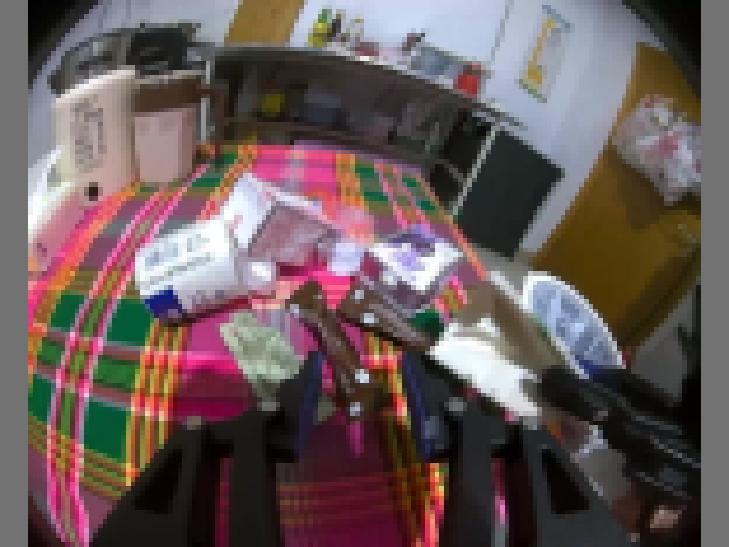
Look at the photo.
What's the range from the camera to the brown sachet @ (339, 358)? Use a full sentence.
The z-distance from the camera to the brown sachet @ (339, 358) is 13.8 cm.
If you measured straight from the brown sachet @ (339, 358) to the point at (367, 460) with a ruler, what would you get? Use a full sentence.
A straight line from the brown sachet @ (339, 358) to the point at (367, 460) would be 5.8 cm long.
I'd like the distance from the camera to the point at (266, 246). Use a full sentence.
Relative to the camera, the point at (266, 246) sits at a depth of 14.2 cm.
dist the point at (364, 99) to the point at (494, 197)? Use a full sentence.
The vector from the point at (364, 99) to the point at (494, 197) has a length of 82.0 cm.
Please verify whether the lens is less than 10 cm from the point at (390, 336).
no
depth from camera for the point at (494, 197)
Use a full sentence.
In this image, the depth of the point at (494, 197) is roughly 117.5 cm.
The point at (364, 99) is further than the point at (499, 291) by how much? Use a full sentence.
Taking the point at (499, 291) as the reference, the point at (364, 99) is farther away by 83.9 cm.
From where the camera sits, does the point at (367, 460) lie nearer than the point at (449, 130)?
yes
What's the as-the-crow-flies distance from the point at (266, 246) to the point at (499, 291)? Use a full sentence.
The vector from the point at (266, 246) to the point at (499, 291) has a length of 13.0 cm.
